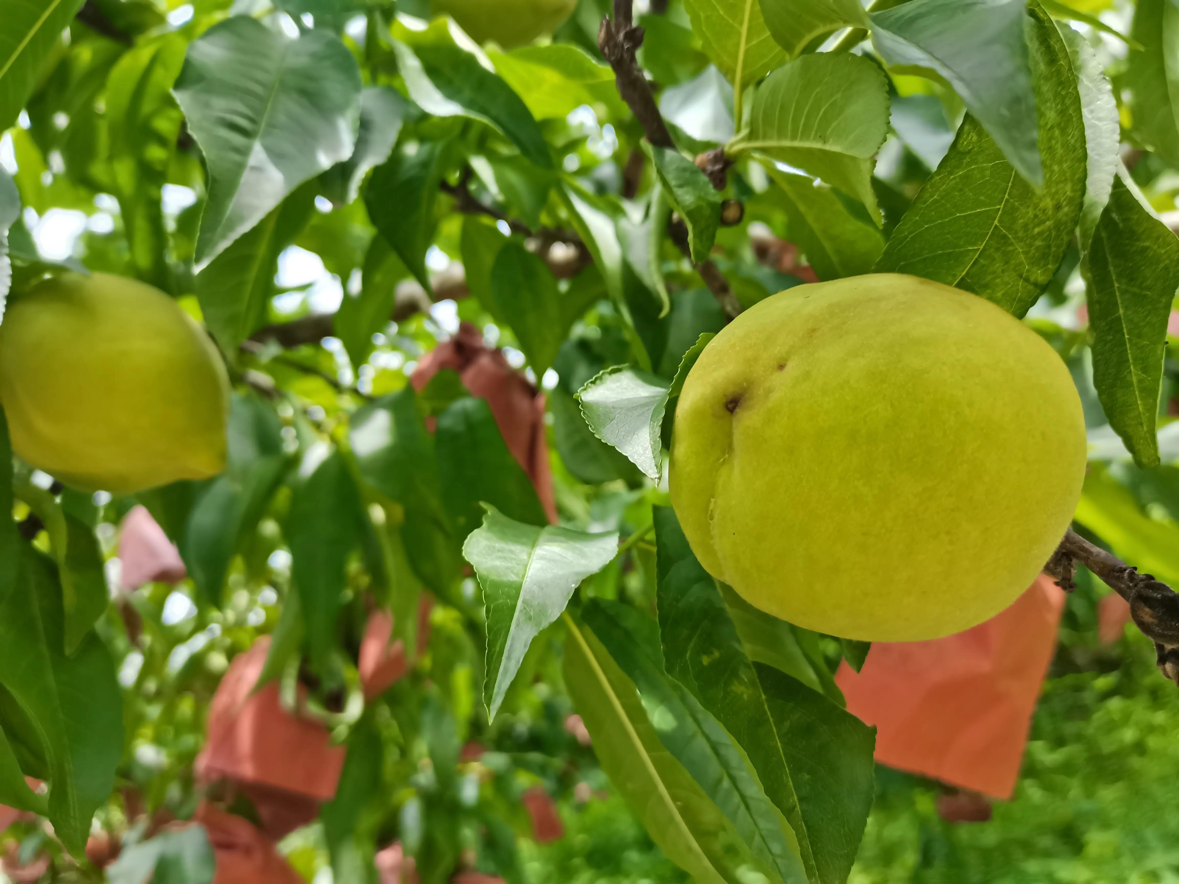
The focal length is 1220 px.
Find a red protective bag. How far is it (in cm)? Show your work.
Position in the image: (961, 694)
Edge pixels: (876, 751), (1062, 607)
Size in the image = sqrt((1062 - 876)**2 + (751 - 607)**2) = 235 px
True size ~ 11.0 cm
Distance = focal length * true size / size in the image = 1220 * 11.0 / 235 = 57.1 cm
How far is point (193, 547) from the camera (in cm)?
63.9
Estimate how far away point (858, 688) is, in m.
0.572
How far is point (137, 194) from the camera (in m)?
0.642
